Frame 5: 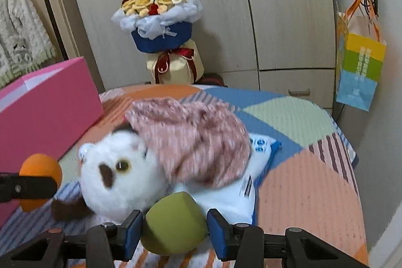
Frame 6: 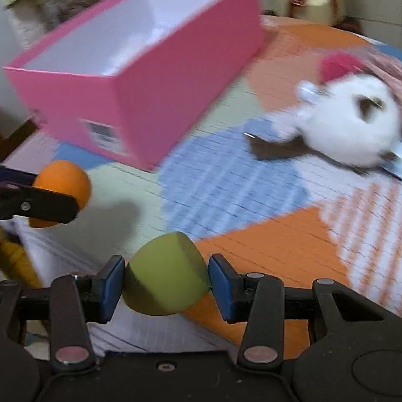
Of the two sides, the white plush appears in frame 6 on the right.
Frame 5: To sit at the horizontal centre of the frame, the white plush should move right.
